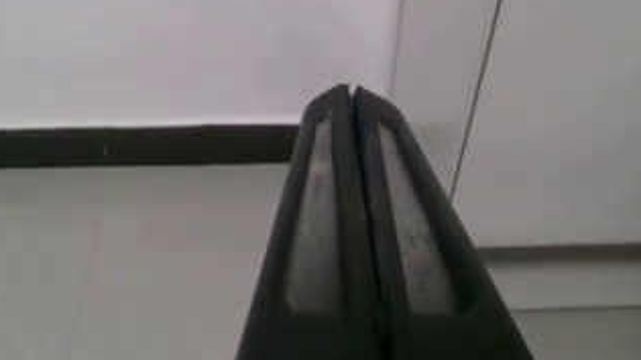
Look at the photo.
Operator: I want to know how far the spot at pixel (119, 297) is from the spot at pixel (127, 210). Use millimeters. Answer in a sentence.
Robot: The direct distance between the spot at pixel (119, 297) and the spot at pixel (127, 210) works out to 115 millimetres.
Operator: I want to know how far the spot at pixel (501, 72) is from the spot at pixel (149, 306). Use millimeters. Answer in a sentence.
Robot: The direct distance between the spot at pixel (501, 72) and the spot at pixel (149, 306) works out to 444 millimetres.
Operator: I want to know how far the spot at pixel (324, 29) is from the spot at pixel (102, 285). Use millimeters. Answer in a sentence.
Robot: The direct distance between the spot at pixel (324, 29) and the spot at pixel (102, 285) works out to 369 millimetres.
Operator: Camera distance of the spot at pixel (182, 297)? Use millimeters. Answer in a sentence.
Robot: From the viewpoint of this photo, the spot at pixel (182, 297) is 712 millimetres away.
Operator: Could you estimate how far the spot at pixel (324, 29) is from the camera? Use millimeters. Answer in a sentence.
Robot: Relative to the camera, the spot at pixel (324, 29) sits at a depth of 712 millimetres.
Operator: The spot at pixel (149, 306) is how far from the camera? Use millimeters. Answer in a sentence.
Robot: Looking through the camera, the spot at pixel (149, 306) is about 704 millimetres away.
